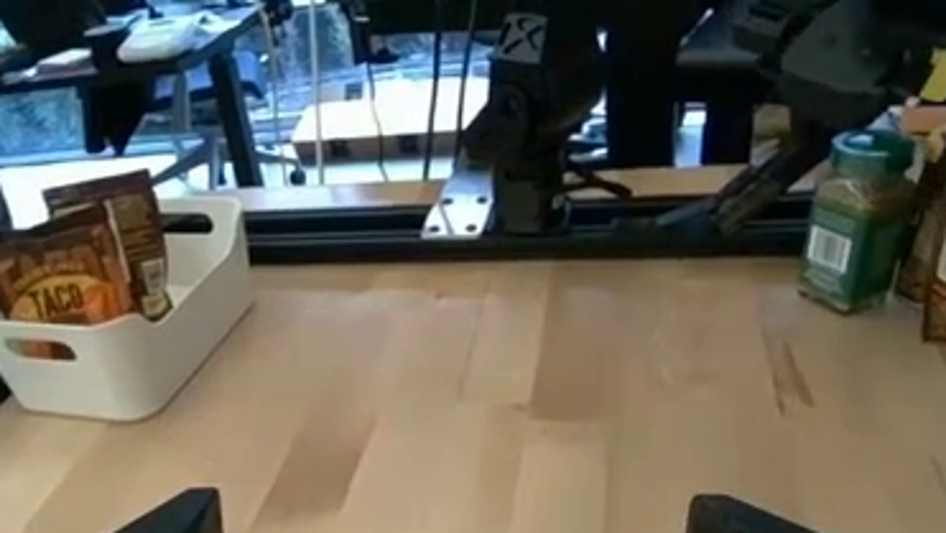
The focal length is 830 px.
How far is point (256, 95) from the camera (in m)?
2.423
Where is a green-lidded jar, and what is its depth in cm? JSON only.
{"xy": [865, 195], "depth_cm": 49.1}
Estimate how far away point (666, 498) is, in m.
0.428
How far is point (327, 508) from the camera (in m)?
0.463
